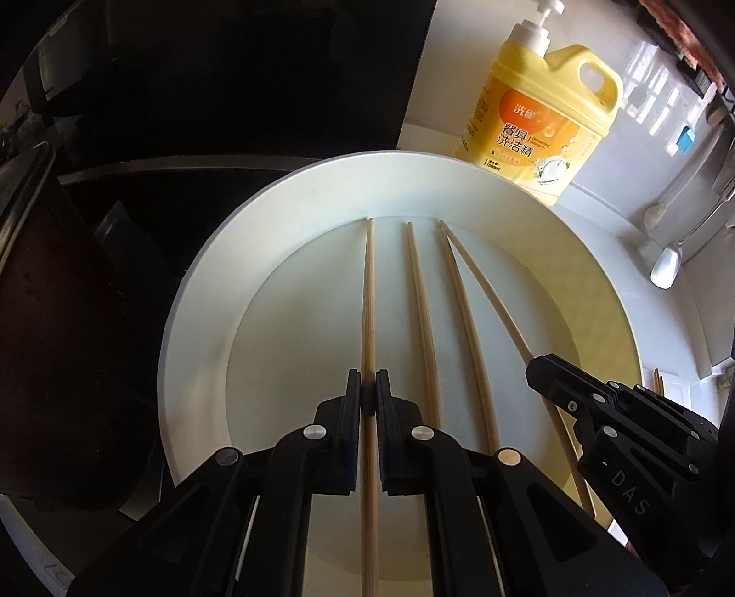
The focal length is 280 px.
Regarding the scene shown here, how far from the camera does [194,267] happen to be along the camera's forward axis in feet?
0.35

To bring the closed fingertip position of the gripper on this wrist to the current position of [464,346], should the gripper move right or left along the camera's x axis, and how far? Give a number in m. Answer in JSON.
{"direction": "right", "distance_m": 0.063}

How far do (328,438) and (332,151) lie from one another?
26.2 centimetres

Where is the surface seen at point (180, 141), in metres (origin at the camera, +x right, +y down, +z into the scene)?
(-0.216, -0.191, 0.229)

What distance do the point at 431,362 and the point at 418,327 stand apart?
2.4 cm

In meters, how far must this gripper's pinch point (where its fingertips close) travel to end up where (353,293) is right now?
0.07

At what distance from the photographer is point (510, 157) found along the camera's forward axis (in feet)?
0.71

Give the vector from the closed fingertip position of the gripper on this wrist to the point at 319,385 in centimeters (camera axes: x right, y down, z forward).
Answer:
(-2.6, 0.8, 2.0)

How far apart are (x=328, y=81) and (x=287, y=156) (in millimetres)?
97

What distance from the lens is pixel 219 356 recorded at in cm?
13.7

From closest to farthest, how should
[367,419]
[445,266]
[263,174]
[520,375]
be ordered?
[367,419]
[520,375]
[445,266]
[263,174]

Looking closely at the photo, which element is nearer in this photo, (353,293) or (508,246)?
(353,293)

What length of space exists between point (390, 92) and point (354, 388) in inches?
9.12

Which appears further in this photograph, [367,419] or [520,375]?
[520,375]

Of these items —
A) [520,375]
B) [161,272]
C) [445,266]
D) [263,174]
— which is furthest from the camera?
[263,174]

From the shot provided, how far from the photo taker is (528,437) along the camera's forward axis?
151mm

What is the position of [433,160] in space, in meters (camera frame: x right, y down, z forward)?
(0.046, -0.103, 0.174)

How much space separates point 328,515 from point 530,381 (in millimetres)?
129

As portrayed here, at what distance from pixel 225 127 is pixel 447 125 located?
0.25 metres

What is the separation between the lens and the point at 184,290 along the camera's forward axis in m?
0.10

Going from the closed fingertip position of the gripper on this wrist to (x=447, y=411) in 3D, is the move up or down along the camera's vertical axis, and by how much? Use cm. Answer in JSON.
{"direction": "down", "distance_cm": 2.6}

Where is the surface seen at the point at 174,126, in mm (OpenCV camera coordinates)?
(-215, -202, 210)

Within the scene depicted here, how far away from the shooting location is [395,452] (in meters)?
0.07

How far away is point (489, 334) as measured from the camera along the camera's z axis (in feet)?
0.59

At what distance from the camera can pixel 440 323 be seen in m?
0.18

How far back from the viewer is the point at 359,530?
0.12 m

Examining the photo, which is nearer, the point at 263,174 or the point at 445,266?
the point at 445,266
